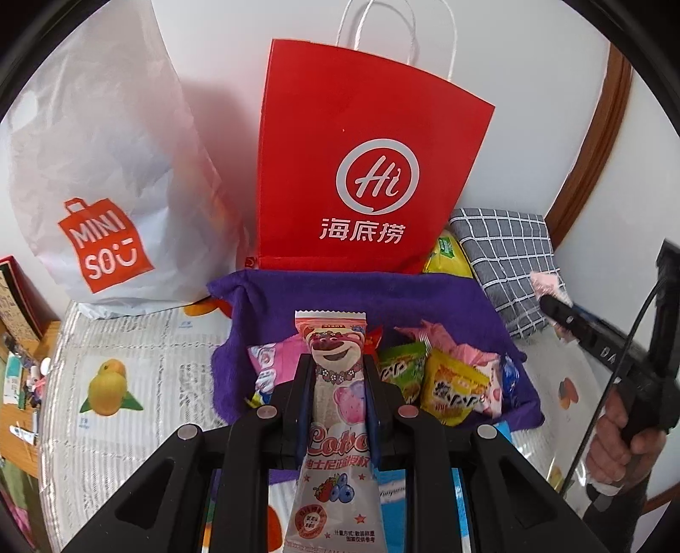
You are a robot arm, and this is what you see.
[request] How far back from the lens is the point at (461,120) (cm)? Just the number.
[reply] 18.9
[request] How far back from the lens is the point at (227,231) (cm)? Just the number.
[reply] 25.5
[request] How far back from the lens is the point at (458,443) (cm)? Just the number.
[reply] 6.5
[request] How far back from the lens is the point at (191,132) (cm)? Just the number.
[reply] 17.2
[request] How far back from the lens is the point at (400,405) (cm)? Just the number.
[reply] 8.2
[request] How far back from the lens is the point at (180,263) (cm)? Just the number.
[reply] 21.3
